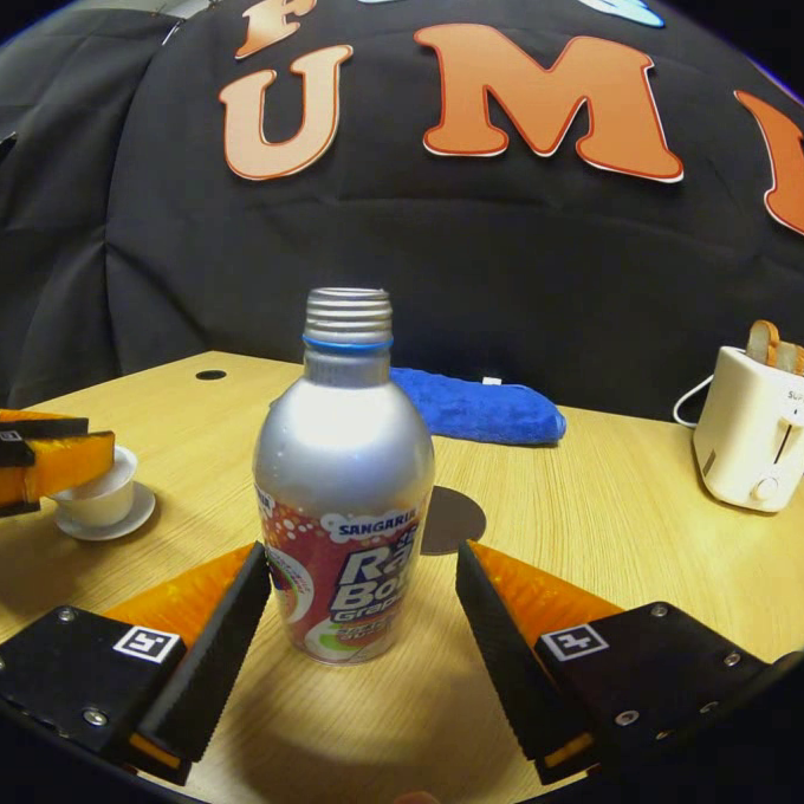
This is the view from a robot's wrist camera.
Prompt: narrower than 2cm, the bottle? True or false?
Response: false

Prompt: How far off is the dark round coaster at pixel <458, 518> from whoever took this picture?
Response: 25.3cm

Prompt: ok so the bottle and the blue towel, which one is further away from the camera in this shot
Response: the blue towel

